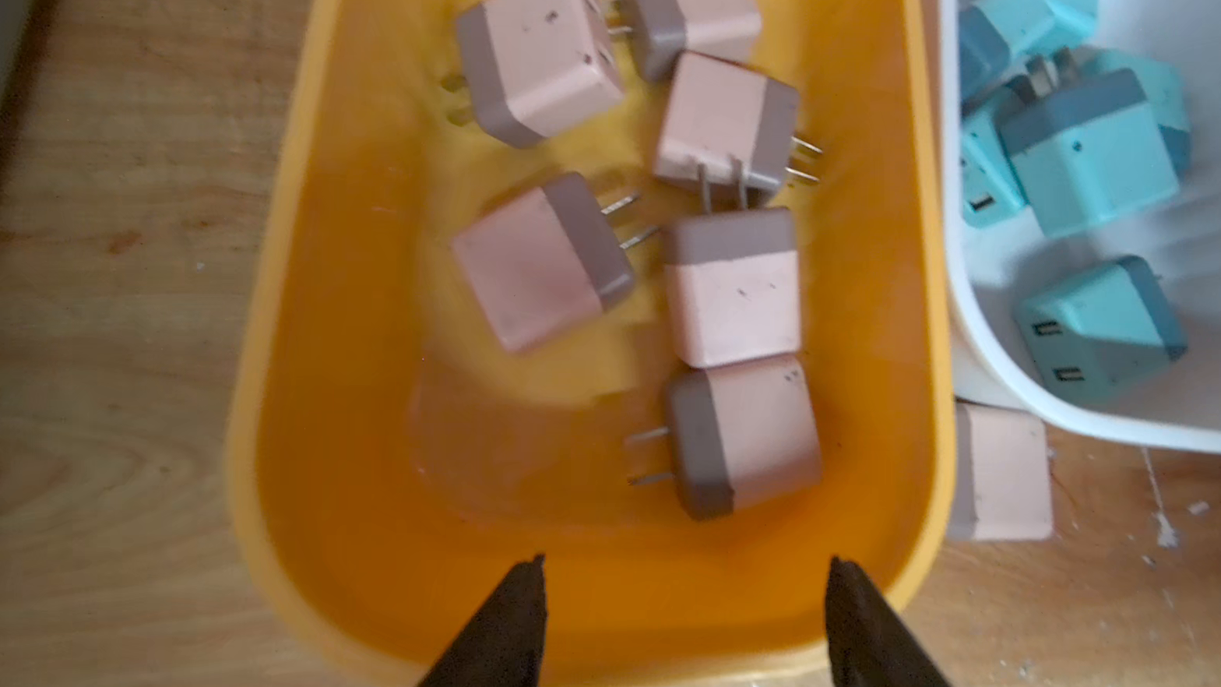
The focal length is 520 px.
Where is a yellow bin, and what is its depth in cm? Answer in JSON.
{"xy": [424, 458], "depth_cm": 16.6}
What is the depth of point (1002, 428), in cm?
18.0
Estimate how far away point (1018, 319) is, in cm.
21.3
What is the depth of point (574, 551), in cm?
16.5
